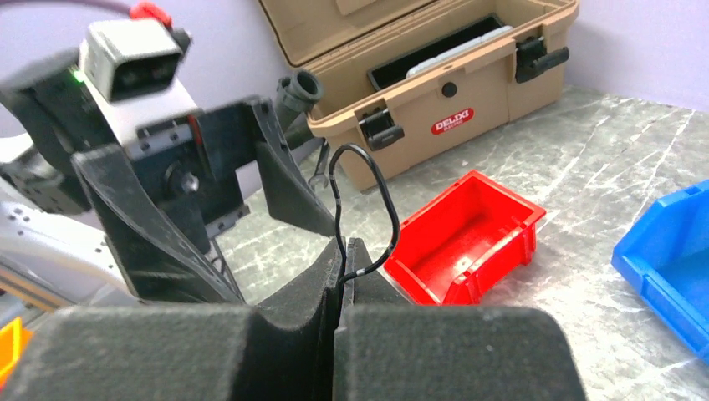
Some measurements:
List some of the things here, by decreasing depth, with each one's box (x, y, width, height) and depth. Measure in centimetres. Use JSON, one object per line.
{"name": "tan tool case", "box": [259, 0, 320, 178], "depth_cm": 54.0}
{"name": "red plastic bin", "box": [385, 171, 161, 134], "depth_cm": 51.8}
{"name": "blue plastic bin", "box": [612, 180, 97, 184], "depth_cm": 39.0}

